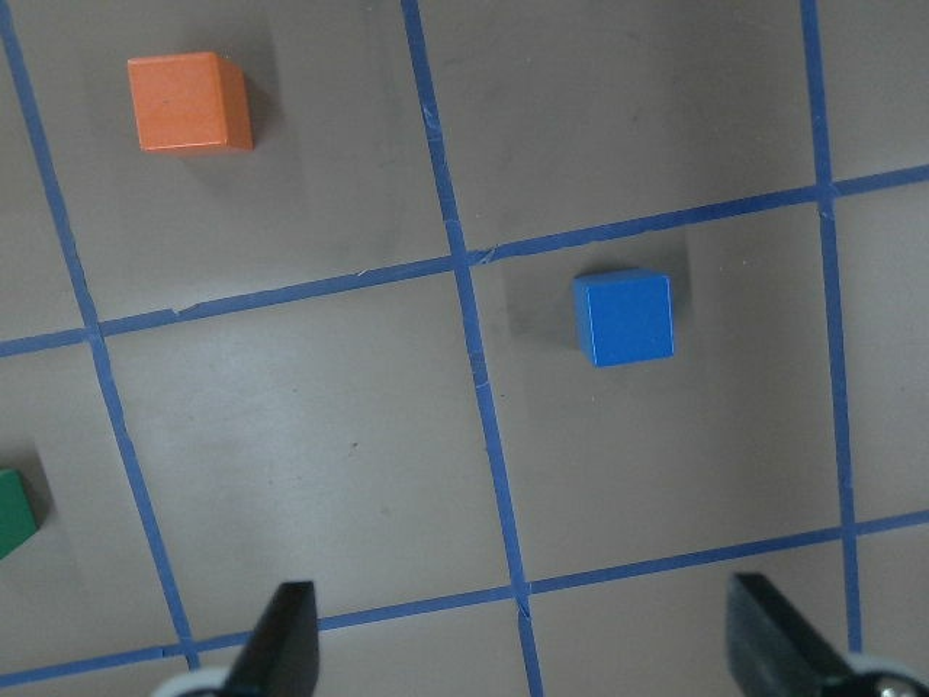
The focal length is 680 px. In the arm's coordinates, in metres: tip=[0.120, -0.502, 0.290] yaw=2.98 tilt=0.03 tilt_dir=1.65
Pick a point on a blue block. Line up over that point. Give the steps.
Blue block: pixel (620, 305)
Going straight down, the gripper lands at: (483, 375)
Offset right in the picture: about 0.078 m
Offset up in the picture: about 0.048 m
Picture right, in the arm's axes = (cos(yaw), sin(yaw)) = (cos(2.98), sin(2.98)) = (-0.987, 0.161)
Picture up, in the arm's axes = (-sin(yaw), cos(yaw)) = (-0.161, -0.987)
Move = offset right * picture right + offset up * picture up = 0.078 * (-0.987, 0.161) + 0.048 * (-0.161, -0.987) = (-0.085, -0.035) m
Target = tip + move = (0.120, -0.502) + (-0.085, -0.035) = (0.035, -0.537) m
Distance to move = sqrt((-0.085)^2 + (-0.035)^2) = 0.092 m
Lined up before moving (within 0.02 m)? 0.092 >= 0.02, so no
